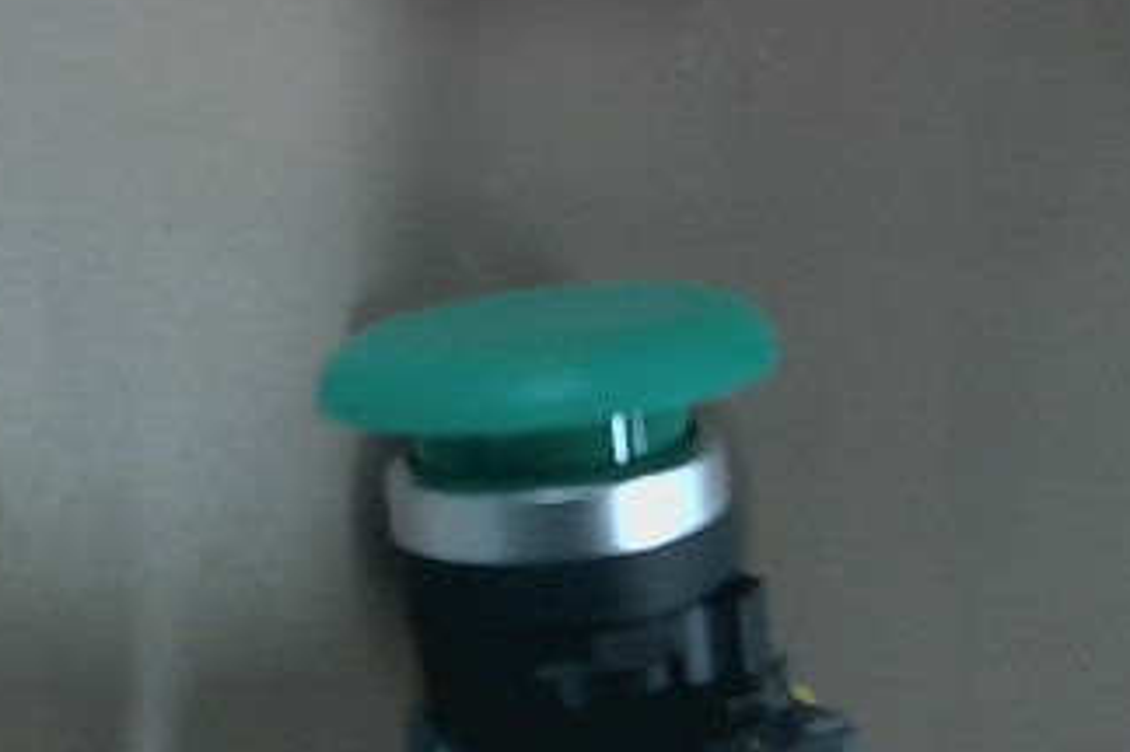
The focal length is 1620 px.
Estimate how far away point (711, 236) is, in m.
0.16
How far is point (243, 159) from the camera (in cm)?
15.5
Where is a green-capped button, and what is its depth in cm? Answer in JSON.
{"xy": [561, 382], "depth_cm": 12.5}
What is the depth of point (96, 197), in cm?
15.5
